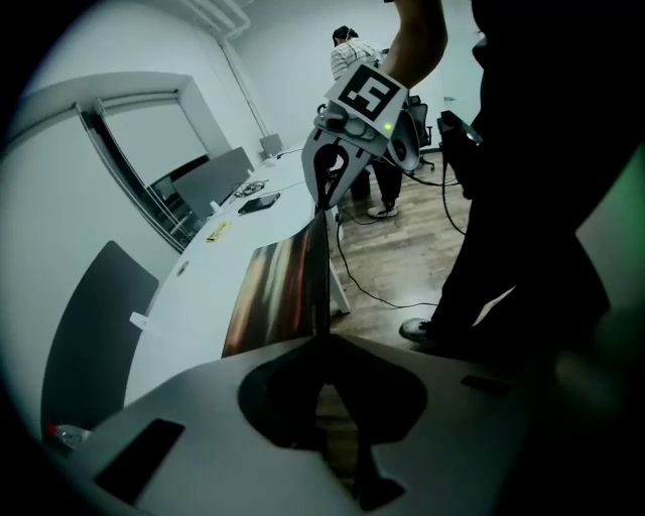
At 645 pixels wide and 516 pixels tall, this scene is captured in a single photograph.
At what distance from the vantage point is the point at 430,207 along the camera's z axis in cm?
132.5

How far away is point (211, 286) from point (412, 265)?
116.3 centimetres

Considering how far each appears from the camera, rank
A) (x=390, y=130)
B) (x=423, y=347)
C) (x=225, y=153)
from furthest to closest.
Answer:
(x=225, y=153) → (x=423, y=347) → (x=390, y=130)

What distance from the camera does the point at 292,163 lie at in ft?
2.636

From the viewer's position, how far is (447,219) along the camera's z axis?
1164 mm

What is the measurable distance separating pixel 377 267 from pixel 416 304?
39.0 centimetres

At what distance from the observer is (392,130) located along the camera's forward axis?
13.6cm

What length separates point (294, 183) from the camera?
524mm

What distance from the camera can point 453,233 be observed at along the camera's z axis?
3.462ft

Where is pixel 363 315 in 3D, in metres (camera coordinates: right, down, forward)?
(0.254, 0.371, 0.931)

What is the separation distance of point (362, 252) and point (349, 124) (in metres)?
1.144

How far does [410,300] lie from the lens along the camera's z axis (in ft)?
2.888

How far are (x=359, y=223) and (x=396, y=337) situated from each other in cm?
108.0

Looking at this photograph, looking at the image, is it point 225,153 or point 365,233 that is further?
point 365,233

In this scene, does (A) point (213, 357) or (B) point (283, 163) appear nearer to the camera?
(A) point (213, 357)

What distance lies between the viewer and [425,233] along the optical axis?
115.1cm

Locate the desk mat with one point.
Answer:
(278, 287)

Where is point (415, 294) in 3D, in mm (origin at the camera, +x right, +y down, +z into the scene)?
(599, 236, 891)
